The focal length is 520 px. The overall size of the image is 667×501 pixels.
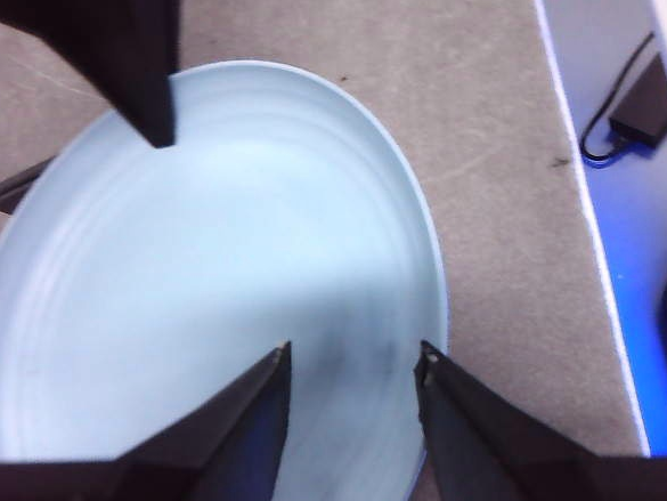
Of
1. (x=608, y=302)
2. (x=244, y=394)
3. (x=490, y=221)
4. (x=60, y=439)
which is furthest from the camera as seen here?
(x=490, y=221)

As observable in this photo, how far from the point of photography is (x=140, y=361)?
0.192 meters

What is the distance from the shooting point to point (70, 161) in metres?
0.207

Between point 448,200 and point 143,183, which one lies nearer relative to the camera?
point 143,183

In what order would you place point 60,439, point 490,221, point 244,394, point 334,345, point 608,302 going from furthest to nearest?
point 490,221
point 608,302
point 60,439
point 334,345
point 244,394

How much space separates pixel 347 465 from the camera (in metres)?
0.153

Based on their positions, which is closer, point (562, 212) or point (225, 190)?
point (225, 190)

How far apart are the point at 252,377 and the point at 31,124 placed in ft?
1.867

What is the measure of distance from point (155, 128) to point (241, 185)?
0.115 ft

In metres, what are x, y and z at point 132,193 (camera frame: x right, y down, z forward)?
(-0.079, -0.022, 0.208)

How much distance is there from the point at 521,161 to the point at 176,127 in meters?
0.182

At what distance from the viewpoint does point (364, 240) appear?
6.71 inches

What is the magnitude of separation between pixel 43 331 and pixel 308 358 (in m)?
0.107

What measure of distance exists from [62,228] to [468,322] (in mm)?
196

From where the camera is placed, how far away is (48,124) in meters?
0.547

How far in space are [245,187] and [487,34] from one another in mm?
200

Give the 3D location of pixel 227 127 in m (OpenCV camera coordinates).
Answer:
(-0.039, -0.046, 0.195)

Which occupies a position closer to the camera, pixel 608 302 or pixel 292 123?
pixel 292 123

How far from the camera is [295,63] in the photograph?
38.5 cm

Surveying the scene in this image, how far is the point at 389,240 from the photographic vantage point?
16.4cm

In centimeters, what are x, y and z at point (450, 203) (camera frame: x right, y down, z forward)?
(6.8, -2.7, 29.6)

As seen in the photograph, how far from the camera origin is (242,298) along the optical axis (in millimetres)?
188

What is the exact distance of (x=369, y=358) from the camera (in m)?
0.160
